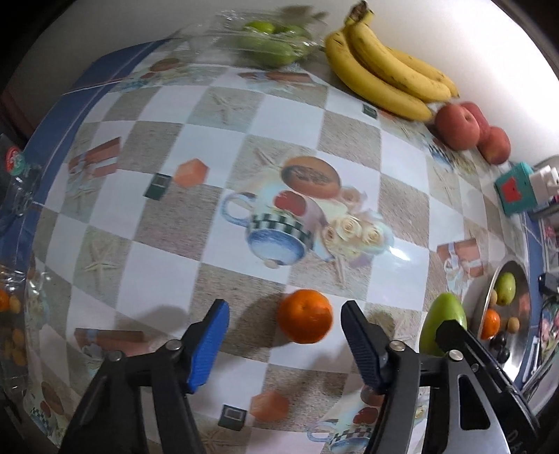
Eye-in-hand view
### Teleop here, how wide is the orange so I can set the jaws? Round it. Answer in a sentence.
Edge to edge, the orange spans 4 cm.

### How far from the camera would you say the tablecloth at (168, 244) is? Round it. Answer in a sentence.
The range from the camera to the tablecloth is 15 cm.

### I want to know how far the green mango is from the camera. Round it. Answer in a sentence.
The green mango lies at roughly 11 cm from the camera.

